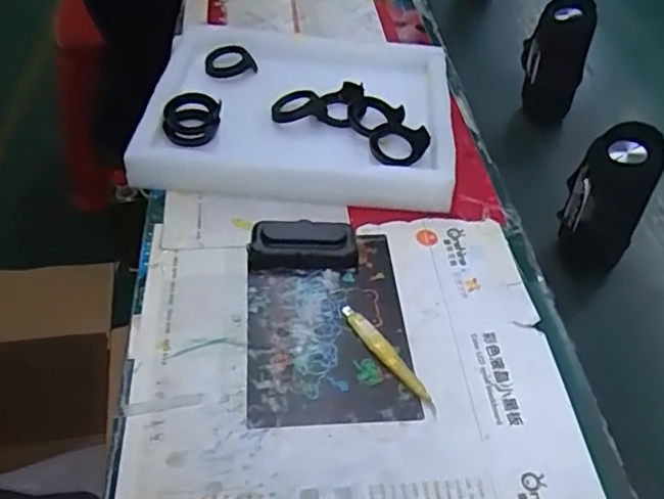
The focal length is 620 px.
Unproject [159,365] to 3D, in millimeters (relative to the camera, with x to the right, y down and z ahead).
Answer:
(-149, 100, 539)

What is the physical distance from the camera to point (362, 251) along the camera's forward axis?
634mm

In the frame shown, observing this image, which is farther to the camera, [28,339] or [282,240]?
[28,339]

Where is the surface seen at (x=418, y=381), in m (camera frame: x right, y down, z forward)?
(0.074, 0.114, 0.534)

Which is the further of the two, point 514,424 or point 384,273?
point 384,273

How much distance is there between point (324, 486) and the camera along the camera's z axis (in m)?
0.47

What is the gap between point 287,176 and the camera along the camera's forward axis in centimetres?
67.0

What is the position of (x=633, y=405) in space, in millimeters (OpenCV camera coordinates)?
(371, 191, 765)

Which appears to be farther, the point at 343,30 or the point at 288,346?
the point at 343,30

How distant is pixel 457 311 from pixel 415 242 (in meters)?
0.10

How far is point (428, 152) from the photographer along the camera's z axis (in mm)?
693

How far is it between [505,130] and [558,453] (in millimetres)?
498

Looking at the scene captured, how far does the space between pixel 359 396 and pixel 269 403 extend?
0.250 feet

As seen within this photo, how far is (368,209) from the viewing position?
68.1 centimetres

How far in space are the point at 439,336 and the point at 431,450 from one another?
0.11 m

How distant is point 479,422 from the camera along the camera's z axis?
513 millimetres

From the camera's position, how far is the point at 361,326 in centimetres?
57.1

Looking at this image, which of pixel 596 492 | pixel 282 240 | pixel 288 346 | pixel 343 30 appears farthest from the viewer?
pixel 343 30

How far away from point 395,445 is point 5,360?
31.36 inches

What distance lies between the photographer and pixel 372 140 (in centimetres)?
72.7

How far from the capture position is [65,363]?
1.04 meters

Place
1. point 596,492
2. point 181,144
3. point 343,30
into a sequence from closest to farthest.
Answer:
1. point 596,492
2. point 181,144
3. point 343,30

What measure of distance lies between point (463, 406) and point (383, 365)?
75 mm
